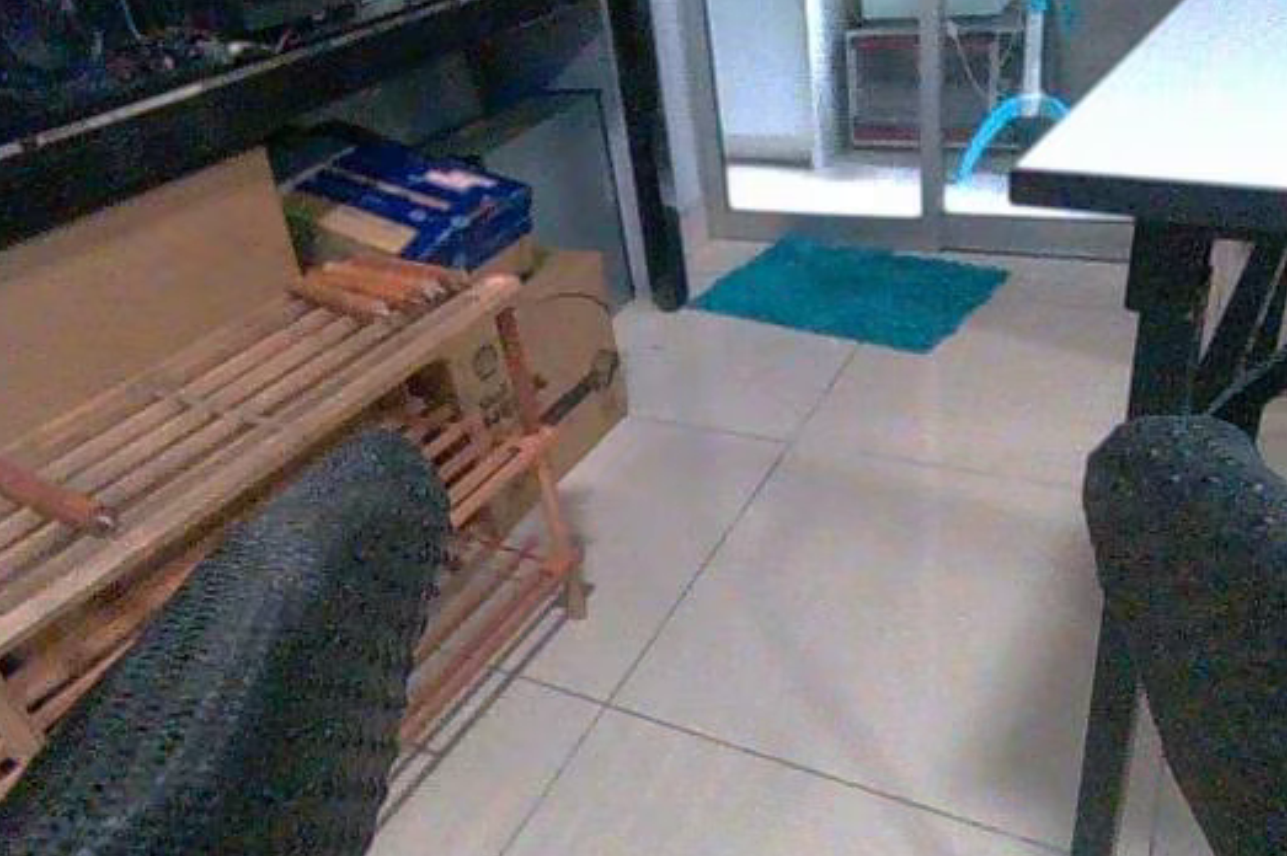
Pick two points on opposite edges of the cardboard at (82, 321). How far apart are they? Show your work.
True size ≈ 14.1 cm
Endpoints: (39, 238), (114, 382)
Size in pixels = √((114 - 39)² + (382 - 238)²) = 162 px
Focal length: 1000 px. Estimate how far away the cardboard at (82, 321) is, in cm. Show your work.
Distance = focal length × true size / size in pixels = 1000 × 14.1 / 162 = 87.0 cm
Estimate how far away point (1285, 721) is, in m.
0.07
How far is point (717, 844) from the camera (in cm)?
91.6
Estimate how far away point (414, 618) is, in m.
0.09
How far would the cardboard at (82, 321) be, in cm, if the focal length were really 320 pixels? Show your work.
Distance = focal length × true size / size in pixels = 320 × 14.1 / 162 = 27.9 cm
